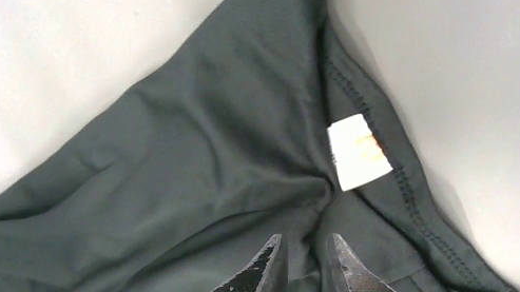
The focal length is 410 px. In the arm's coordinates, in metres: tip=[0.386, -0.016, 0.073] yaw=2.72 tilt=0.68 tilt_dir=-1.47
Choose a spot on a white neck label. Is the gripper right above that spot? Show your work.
White neck label: pixel (355, 151)
Going straight down, the gripper lands at: (350, 196)
Error right in the image ≈ 0.002 m
Error up in the image ≈ 0.023 m
Image right, in the arm's axes = (cos(yaw), sin(yaw)) = (cos(2.72), sin(2.72)) = (-0.912, 0.409)
Image up, in the arm's axes = (-sin(yaw), cos(yaw)) = (-0.409, -0.912)
Move = error right × image right + error up × image up = 0.002 × (-0.912, 0.409) + 0.023 × (-0.409, -0.912) = (-0.011, -0.020) m
New position = tip + move = (0.386, -0.016) + (-0.011, -0.020) = (0.375, -0.036) m
Distance to move = √((-0.011)² + (-0.020)²) = 0.023 m
Lined up (within 0.02 m)? 0.023 ≥ 0.02, so no
